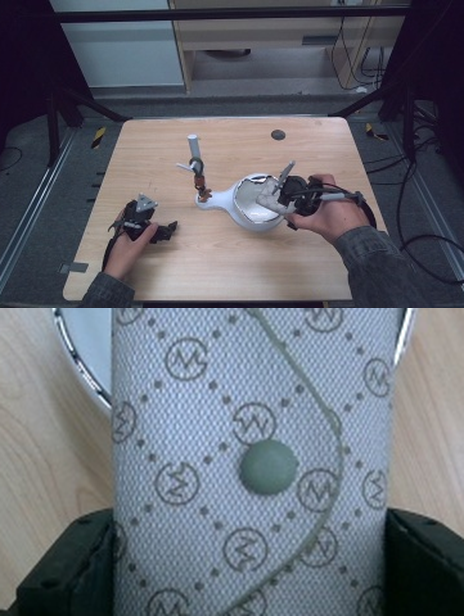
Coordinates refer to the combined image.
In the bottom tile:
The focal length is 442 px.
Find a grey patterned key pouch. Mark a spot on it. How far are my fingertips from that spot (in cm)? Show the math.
Where the fingertips would meet: pixel (246, 535), depth ≈ 11.2 cm
Grey patterned key pouch: pixel (250, 461), depth ≈ 8.2 cm
Ahead = object depth − fingertip depth = 8.2 − 11.2 = -3.0 cm
Right of the fingertips ≈ -0.2 cm
Down from the fingertips ≈ -1.6 cm
Straight-line distance = √(ahead² + right² + down²) = √((-3.0)² + (-0.2)² + (-1.6)²) = 3.4 cm
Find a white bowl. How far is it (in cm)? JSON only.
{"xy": [77, 329], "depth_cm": 16.2}
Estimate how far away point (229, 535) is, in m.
0.084
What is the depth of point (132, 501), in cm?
8.4
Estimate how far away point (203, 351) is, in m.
0.082
